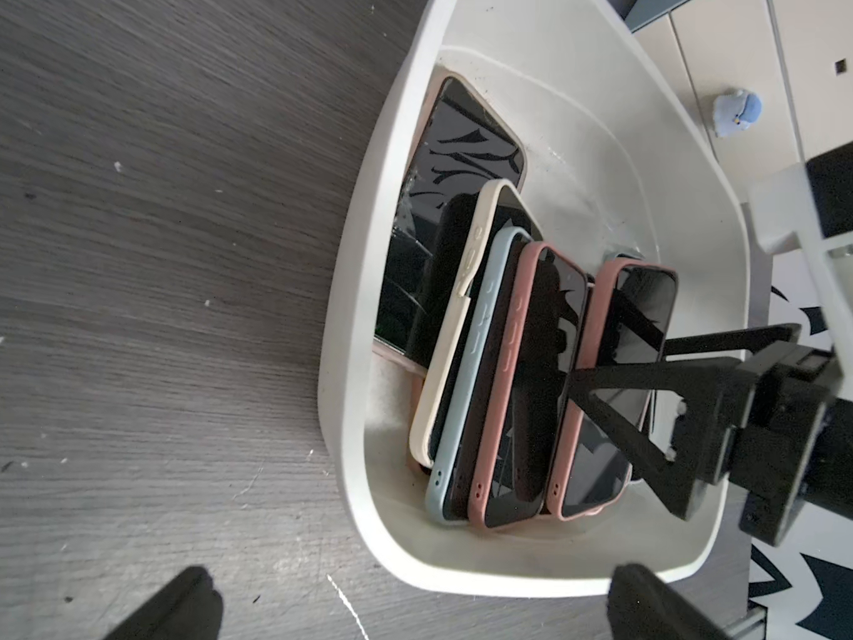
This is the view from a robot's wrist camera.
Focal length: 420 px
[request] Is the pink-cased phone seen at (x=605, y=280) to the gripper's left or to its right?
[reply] Right.
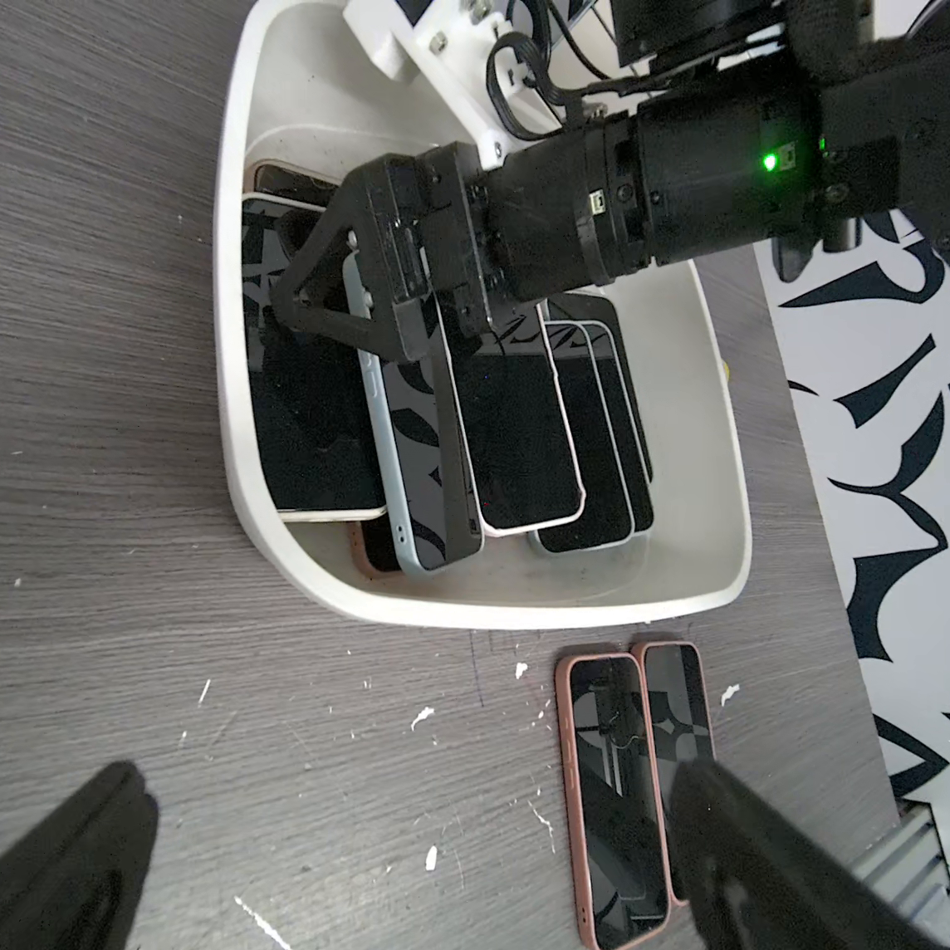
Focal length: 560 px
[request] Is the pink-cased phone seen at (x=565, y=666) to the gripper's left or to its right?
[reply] Right.
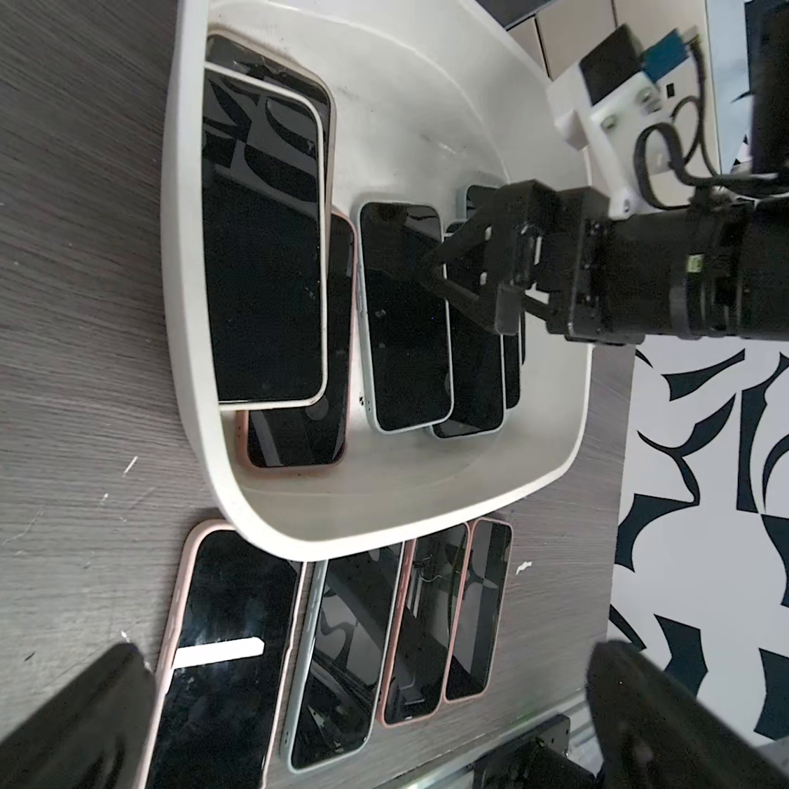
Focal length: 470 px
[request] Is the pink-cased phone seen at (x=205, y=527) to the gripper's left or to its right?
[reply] Left.
